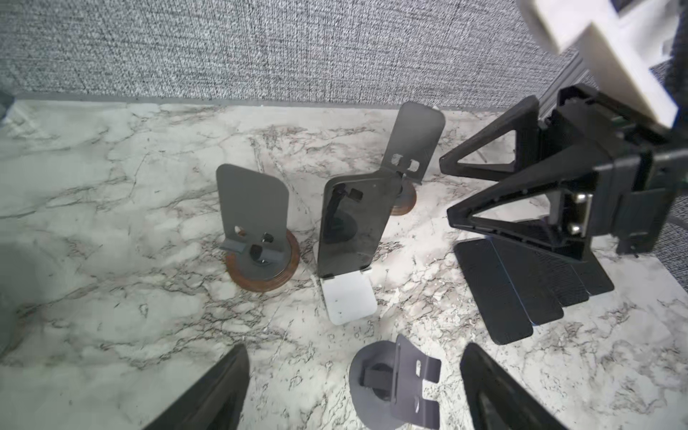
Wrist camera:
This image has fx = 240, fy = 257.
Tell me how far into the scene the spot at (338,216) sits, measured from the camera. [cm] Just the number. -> 22.2
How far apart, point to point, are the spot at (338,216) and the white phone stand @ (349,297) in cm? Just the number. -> 13.8
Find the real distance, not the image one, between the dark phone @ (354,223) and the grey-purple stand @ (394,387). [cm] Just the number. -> 13.3
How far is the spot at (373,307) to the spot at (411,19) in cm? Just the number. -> 51.0
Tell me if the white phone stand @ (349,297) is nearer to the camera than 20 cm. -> nope
